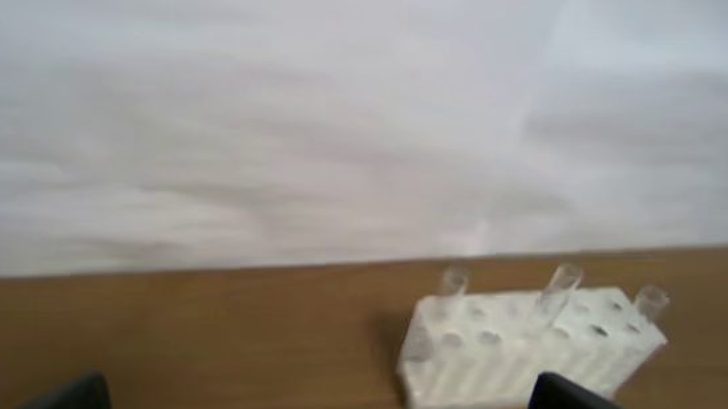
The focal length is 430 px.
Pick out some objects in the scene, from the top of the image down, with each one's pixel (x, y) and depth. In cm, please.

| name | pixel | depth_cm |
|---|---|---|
| clear test tube | [650, 300] | 47.2 |
| clear test tube | [417, 345] | 33.1 |

